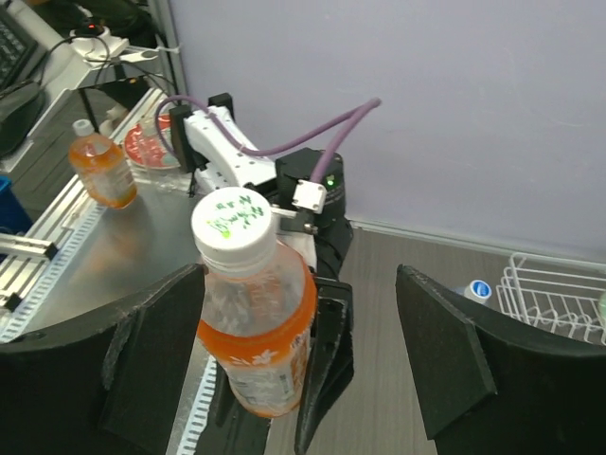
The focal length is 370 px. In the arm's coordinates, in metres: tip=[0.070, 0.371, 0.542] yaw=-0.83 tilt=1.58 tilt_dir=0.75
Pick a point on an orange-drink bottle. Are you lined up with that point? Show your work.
Orange-drink bottle: pixel (259, 299)
Going straight down, the gripper lands at: (294, 298)
Error right in the picture ≈ -0.015 m
Error up in the picture ≈ -0.007 m
Picture right, in the arm's axes = (cos(yaw), sin(yaw)) = (cos(-0.83), sin(-0.83)) = (0.675, -0.738)
Picture up, in the arm's axes = (-sin(yaw), cos(yaw)) = (0.738, 0.675)
Move = error right × picture right + error up × picture up = -0.015 × (0.675, -0.738) + (-0.007) × (0.738, 0.675) = (-0.015, 0.006) m
Target = tip + move = (0.070, 0.371) + (-0.015, 0.006) = (0.055, 0.377) m
Length of the move = √((-0.015)² + 0.006²) = 0.016 m
Lined up (within 0.02 m)? 0.016 < 0.02, so yes
